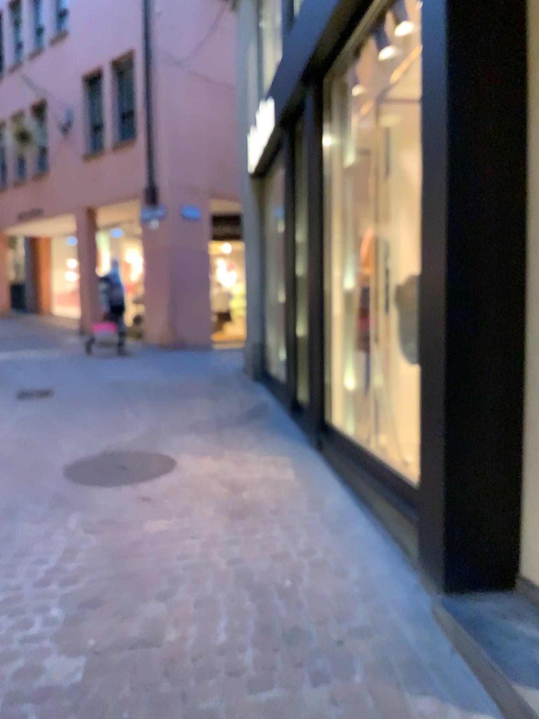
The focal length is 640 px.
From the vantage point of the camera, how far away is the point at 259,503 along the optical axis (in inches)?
137

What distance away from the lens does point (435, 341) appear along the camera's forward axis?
2.26 metres

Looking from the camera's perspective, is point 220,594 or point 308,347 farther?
point 308,347

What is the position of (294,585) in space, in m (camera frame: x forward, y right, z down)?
(2.54, 0.10, 0.90)

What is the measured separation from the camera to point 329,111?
4.17m

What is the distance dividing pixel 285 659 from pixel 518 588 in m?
0.90

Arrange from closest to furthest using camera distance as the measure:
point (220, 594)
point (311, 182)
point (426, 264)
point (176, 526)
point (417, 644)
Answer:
point (417, 644)
point (426, 264)
point (220, 594)
point (176, 526)
point (311, 182)

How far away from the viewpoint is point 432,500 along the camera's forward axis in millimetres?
2329

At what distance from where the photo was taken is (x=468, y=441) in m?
2.31

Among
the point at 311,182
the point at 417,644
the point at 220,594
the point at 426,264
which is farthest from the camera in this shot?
the point at 311,182

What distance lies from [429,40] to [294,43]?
1789mm

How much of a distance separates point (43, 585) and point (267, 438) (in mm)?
2435

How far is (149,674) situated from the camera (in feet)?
6.65

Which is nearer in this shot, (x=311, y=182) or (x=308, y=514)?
(x=308, y=514)

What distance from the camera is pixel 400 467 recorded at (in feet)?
10.7

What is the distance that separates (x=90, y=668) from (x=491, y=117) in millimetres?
2298

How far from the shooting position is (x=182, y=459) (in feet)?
14.4

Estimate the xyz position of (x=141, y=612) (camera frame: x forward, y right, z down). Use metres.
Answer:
(2.39, -0.48, 0.95)

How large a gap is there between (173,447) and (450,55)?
329 cm

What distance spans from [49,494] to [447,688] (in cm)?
257

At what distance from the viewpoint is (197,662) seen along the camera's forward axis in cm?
207

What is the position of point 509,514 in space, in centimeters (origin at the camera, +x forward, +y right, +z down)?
(234, 88, 57)

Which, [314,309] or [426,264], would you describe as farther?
[314,309]
